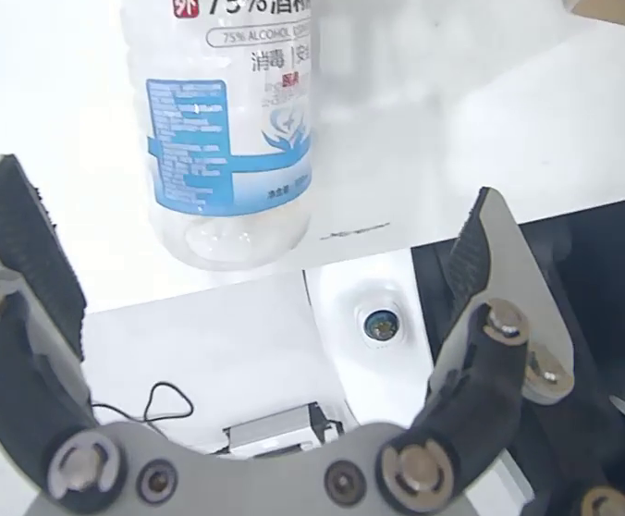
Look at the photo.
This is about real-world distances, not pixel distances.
What's the as-the-crow-flies distance from the point at (185, 418) to the point at (275, 140)?
roughly 1286 mm

What's the as-the-crow-flies distance from the point at (103, 401) to the point at (317, 263)?
roughly 1197 mm

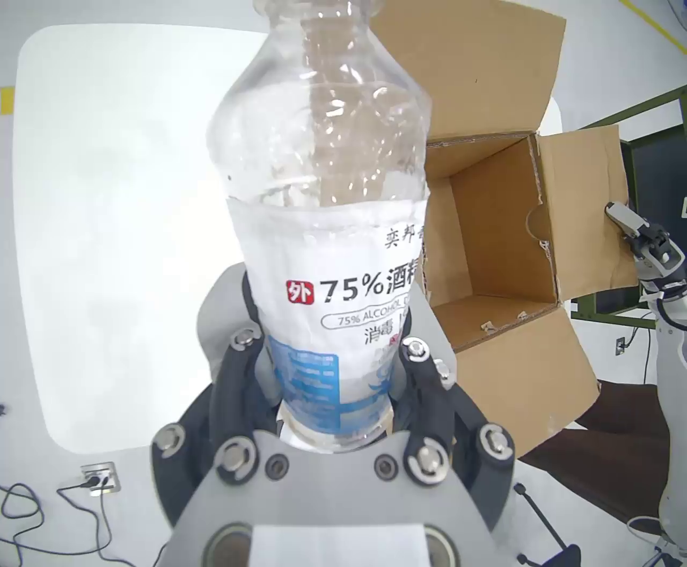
What's the as-the-crow-flies distance from the point at (224, 221) to the bottle at pixel (322, 225)?
roughly 347 mm

What's the as-the-crow-flies distance from the point at (221, 153) to the point at (85, 284)?
roughly 385 mm

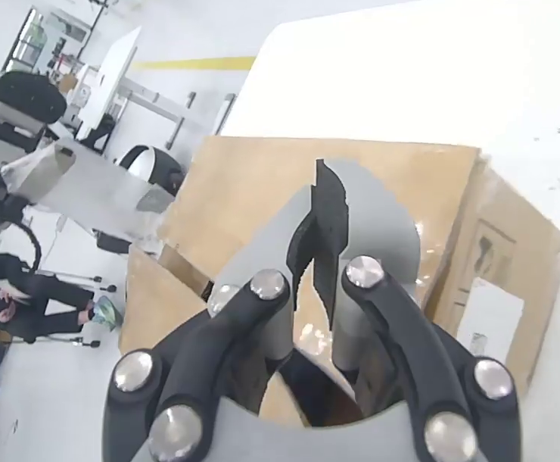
What's the as-the-crow-flies distance from the point at (346, 301) to the cardboard box at pixel (231, 182)?
roughly 241 mm

What's the as-the-crow-flies distance from the point at (301, 169) to the point at (203, 125)?
roughly 2323 mm

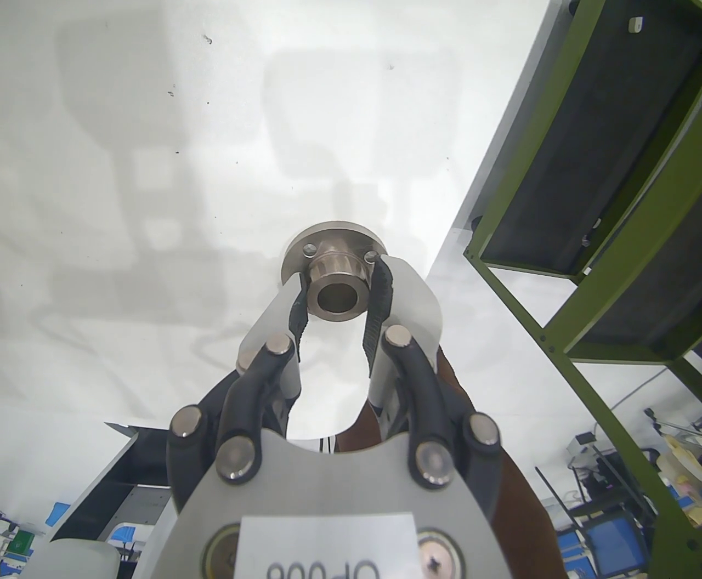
What's the as-the-crow-flies distance from the point at (505, 328) to the metal hub at pixel (335, 277)?
roughly 1174 mm

What's the as-the-crow-flies distance from the point at (622, 382) to the point at (485, 290)?
roughly 1384 mm

